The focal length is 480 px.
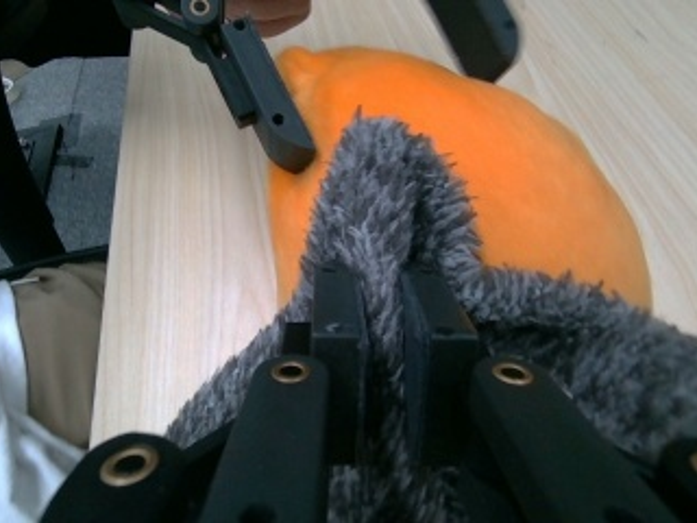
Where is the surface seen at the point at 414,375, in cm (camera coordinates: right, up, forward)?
(1.0, -1.8, 7.5)

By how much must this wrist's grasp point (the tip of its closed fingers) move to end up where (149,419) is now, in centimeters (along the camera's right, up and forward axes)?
(-8.5, -5.8, 7.8)

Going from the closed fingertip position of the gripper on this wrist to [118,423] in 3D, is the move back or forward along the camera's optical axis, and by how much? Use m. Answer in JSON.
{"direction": "forward", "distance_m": 0.077}

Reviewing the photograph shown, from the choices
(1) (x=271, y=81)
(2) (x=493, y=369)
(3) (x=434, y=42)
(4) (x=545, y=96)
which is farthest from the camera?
(3) (x=434, y=42)

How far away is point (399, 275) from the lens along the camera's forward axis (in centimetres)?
9.0

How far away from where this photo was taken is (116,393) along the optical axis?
0.20 m

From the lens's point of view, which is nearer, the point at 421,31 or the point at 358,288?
the point at 358,288

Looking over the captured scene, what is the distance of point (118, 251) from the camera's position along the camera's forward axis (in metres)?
0.24

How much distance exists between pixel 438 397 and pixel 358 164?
1.94 inches

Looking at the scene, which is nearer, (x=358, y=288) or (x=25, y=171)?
(x=358, y=288)

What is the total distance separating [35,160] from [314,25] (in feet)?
3.96

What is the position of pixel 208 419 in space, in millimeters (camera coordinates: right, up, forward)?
(-27, -30, 89)

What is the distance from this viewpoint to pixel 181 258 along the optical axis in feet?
0.77

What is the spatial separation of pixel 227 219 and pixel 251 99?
0.451 ft

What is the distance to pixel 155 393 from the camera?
19.7 cm

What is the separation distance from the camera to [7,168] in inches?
15.62

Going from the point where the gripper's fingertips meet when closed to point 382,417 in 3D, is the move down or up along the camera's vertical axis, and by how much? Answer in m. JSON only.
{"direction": "down", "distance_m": 0.020}

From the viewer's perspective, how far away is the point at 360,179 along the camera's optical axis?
0.10 m

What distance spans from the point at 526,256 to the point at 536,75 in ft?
0.80

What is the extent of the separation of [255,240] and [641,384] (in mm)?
184

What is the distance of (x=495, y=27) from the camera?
0.460 ft

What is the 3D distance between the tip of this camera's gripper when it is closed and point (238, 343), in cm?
11.3

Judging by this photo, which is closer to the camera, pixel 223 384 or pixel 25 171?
pixel 223 384

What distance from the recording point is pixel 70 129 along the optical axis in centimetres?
132.4

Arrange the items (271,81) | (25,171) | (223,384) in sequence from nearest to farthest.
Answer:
1. (223,384)
2. (271,81)
3. (25,171)

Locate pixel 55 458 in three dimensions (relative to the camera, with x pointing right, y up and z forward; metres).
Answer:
(-0.164, -0.110, 0.256)

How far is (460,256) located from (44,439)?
27.8 cm
